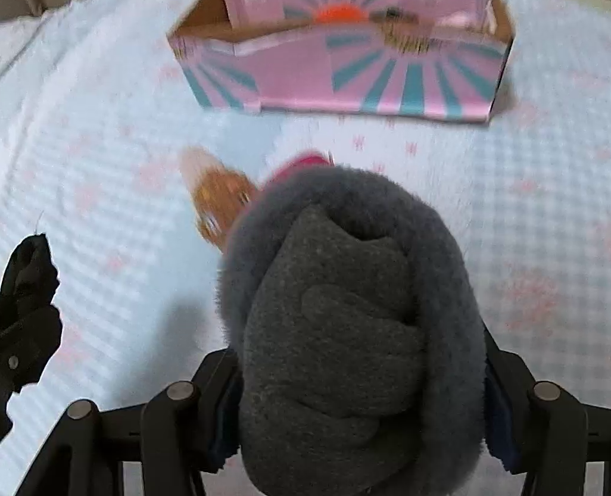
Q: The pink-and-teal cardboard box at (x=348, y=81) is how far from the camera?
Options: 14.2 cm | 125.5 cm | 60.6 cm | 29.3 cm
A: 29.3 cm
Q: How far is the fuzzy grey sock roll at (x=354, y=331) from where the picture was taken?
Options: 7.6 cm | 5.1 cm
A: 7.6 cm
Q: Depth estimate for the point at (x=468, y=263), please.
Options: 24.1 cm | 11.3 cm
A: 24.1 cm
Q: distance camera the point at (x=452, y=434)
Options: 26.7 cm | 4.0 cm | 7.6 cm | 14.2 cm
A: 7.6 cm
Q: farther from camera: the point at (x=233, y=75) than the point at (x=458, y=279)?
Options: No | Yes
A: Yes
